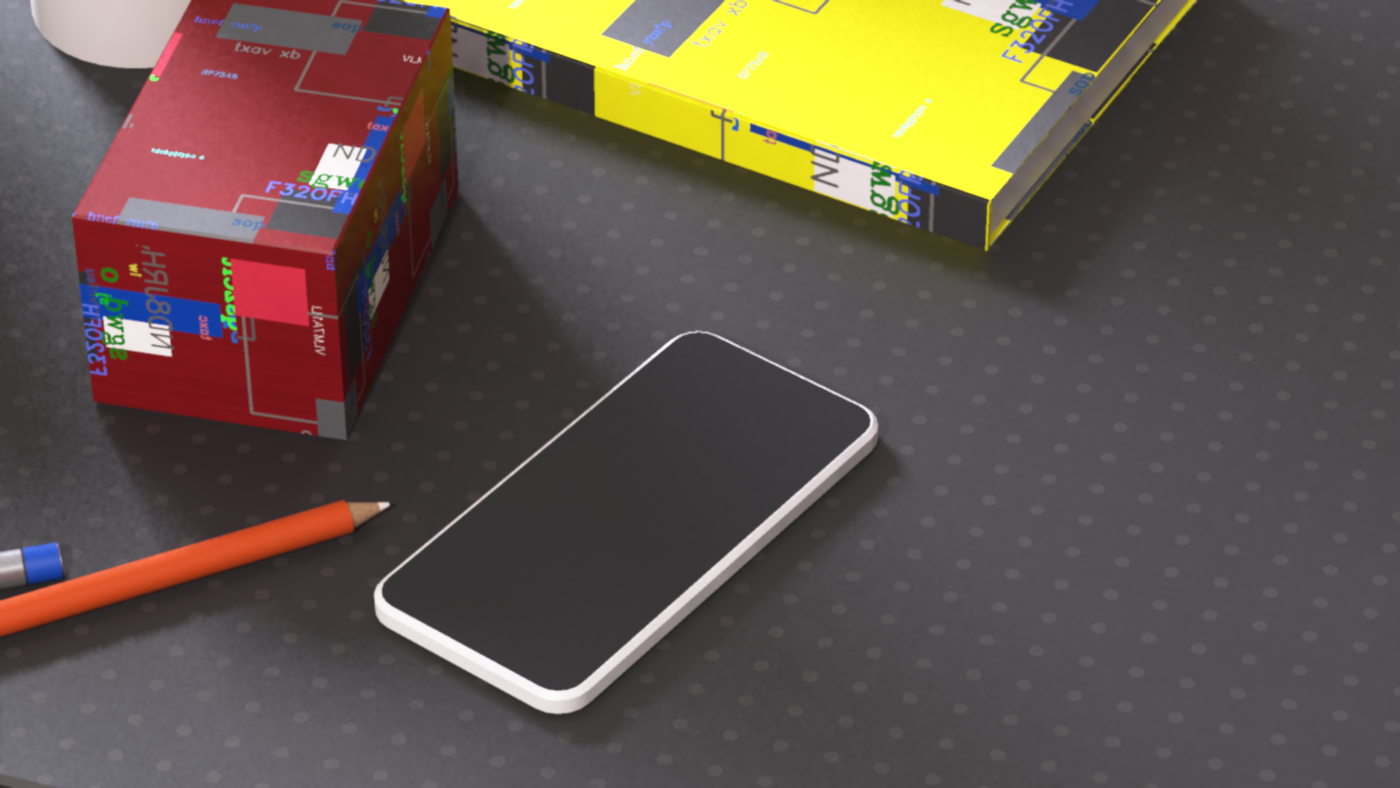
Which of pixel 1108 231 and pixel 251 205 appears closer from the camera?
pixel 251 205

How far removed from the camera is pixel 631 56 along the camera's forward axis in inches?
55.82

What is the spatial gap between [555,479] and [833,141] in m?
0.168

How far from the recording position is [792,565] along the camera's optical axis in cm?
126.4

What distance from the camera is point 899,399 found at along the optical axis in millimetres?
1319

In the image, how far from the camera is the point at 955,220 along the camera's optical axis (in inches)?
54.02

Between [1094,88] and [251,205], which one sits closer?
[251,205]

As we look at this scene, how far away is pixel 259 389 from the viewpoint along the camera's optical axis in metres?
1.300

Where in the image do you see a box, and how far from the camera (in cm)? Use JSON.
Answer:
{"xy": [269, 210], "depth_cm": 127.5}

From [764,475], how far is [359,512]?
4.57 inches

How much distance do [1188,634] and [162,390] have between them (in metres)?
0.308

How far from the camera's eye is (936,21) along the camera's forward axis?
143.2cm

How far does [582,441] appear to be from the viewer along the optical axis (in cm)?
129.3

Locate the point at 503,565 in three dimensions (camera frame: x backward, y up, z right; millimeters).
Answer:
(-1252, -48, -55)

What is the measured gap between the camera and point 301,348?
1.286 m

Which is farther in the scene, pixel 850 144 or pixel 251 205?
pixel 850 144

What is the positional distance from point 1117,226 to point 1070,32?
0.079m

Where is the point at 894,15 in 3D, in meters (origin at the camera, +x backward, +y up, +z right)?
(-1.435, 0.121, 0.062)
